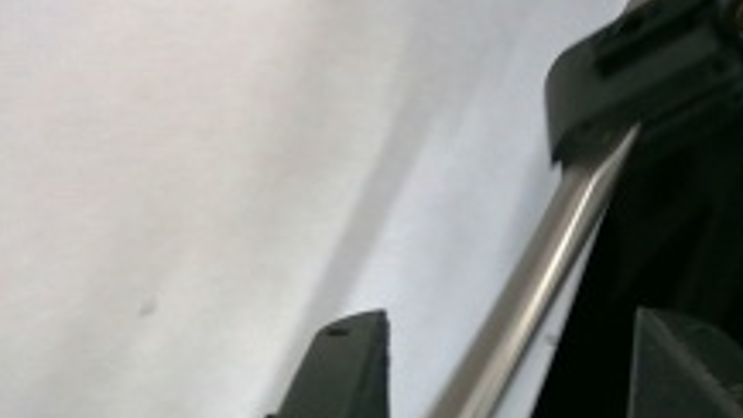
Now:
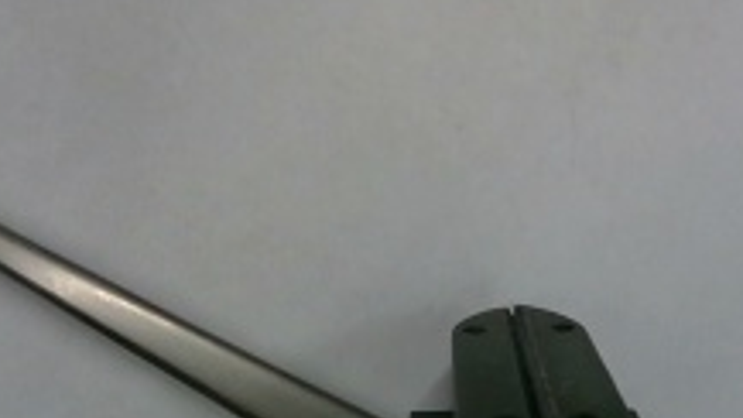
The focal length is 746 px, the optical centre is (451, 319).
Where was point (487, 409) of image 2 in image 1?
on the gripper
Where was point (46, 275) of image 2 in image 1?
out of view
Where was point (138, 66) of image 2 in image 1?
out of view
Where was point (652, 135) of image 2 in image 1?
out of view
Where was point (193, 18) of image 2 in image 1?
out of view
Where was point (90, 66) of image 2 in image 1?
out of view
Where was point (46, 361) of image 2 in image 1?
out of view
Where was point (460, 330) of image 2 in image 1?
on the gripper
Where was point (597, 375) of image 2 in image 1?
on the gripper
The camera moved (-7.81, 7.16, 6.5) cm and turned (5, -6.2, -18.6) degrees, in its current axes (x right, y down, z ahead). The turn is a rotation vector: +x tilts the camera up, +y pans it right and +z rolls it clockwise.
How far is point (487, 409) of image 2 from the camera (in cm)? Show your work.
In image 1: it moves with the camera, so can't triangulate
Depth ≈ 7.8 cm
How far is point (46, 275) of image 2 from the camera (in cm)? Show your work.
In image 1: out of view, so can't triangulate
Depth ≈ 10.0 cm
